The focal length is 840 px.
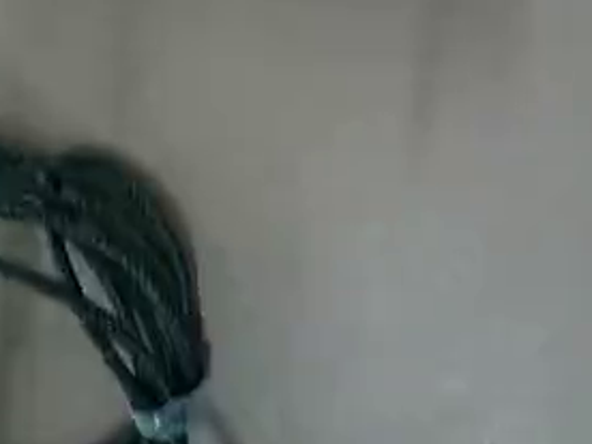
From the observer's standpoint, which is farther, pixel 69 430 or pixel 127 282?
pixel 69 430

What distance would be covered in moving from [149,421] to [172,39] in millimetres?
122

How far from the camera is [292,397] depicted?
281 millimetres

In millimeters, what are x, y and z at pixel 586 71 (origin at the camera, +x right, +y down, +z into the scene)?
(86, -45, 246)

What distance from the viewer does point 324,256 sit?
268 millimetres

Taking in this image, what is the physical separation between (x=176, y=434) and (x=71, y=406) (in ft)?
0.129

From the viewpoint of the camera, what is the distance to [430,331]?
0.271 meters

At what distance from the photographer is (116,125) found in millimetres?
263

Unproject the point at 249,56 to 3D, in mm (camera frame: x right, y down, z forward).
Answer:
(-14, -51, 254)

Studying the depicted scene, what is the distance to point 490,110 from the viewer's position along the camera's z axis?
0.251 metres

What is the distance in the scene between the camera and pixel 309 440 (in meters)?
0.284

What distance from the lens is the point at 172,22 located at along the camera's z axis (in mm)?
254

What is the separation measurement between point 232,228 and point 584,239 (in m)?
0.111

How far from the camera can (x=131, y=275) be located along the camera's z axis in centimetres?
26.6

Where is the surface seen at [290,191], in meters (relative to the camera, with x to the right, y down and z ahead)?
(-0.002, -0.010, 0.264)

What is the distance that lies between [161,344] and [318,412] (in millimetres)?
57

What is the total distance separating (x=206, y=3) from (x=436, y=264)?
0.355 feet

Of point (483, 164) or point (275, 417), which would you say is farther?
point (275, 417)

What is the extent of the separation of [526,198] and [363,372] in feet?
0.254

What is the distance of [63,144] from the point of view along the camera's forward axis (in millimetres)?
266

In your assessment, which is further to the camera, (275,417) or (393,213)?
(275,417)
